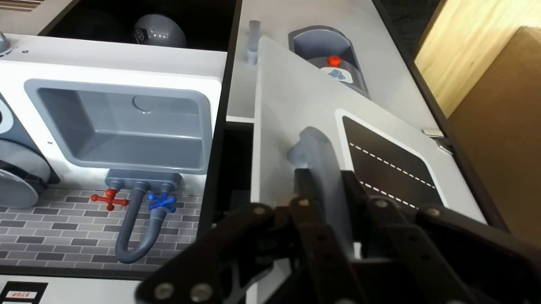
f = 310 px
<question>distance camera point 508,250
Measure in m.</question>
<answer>The depth is 0.098 m.</answer>
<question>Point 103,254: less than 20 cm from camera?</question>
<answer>No</answer>
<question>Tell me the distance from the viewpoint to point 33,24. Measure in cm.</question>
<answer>49.8 cm, roughly.</answer>
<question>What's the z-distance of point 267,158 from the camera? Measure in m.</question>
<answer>0.177 m, roughly.</answer>
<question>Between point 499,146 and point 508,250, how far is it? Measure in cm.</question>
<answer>Just about 57.3 cm.</answer>
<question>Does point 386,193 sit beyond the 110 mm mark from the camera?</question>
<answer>Yes</answer>
